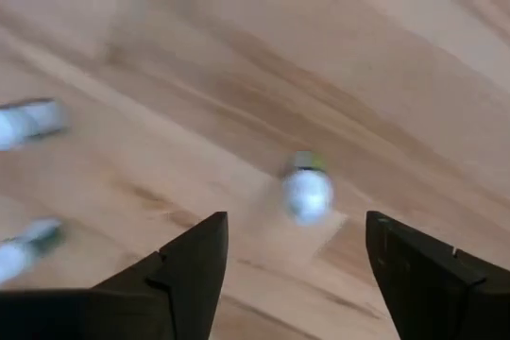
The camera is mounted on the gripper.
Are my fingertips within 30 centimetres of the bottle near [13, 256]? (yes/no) Yes
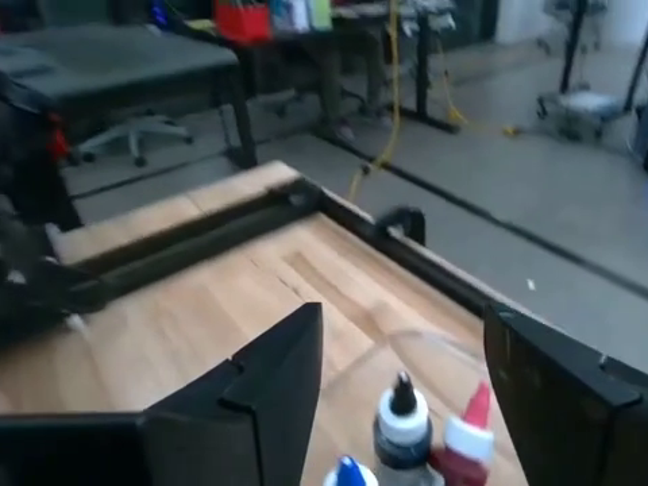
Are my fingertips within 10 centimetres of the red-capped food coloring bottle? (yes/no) No
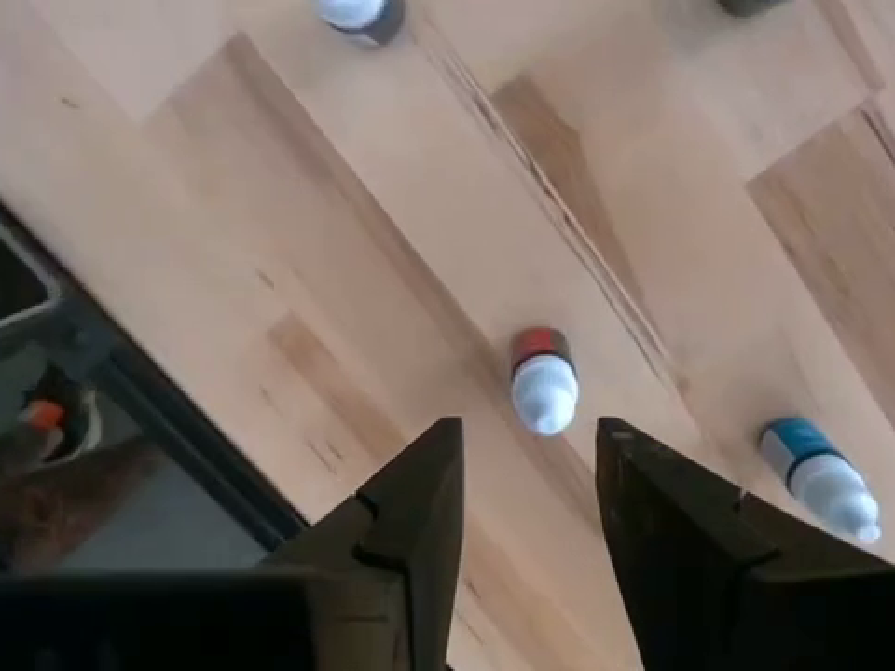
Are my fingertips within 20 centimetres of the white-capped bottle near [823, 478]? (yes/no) Yes
